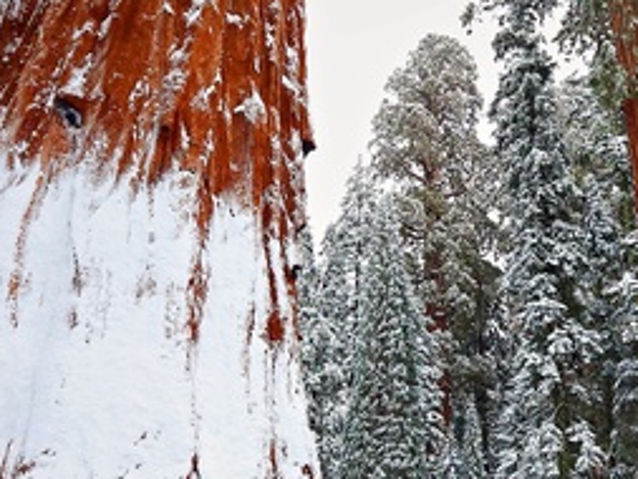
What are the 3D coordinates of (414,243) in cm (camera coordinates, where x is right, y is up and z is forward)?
(398, -20, 2998)

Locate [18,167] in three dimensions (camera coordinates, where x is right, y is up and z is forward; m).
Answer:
(-0.95, 0.22, 2.69)

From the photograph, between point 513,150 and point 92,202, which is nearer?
point 92,202

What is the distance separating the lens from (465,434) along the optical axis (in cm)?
2901

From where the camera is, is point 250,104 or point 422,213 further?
point 422,213

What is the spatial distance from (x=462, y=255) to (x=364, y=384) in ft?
21.9

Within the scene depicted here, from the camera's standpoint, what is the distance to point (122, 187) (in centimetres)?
259

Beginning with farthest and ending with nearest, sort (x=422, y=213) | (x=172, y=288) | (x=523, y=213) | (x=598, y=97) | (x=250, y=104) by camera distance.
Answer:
(x=422, y=213) > (x=523, y=213) > (x=598, y=97) > (x=250, y=104) > (x=172, y=288)

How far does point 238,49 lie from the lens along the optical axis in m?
3.00

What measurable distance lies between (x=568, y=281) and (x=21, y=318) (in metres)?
19.7

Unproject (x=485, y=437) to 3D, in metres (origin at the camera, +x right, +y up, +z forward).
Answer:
(7.40, -8.76, 31.69)

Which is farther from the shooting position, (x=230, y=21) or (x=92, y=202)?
(x=230, y=21)

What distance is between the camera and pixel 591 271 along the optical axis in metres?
20.7

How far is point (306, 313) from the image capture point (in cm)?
3038

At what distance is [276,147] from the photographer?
2.95 meters

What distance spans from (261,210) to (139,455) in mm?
1000

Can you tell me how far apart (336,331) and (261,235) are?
31082 millimetres

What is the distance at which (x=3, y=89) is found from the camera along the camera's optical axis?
2961 mm

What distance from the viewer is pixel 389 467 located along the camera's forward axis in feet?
78.1

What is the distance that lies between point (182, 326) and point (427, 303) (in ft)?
89.6

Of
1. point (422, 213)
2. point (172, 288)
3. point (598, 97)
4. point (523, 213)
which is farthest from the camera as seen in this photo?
point (422, 213)

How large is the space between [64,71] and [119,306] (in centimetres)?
93

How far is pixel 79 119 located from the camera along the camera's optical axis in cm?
274
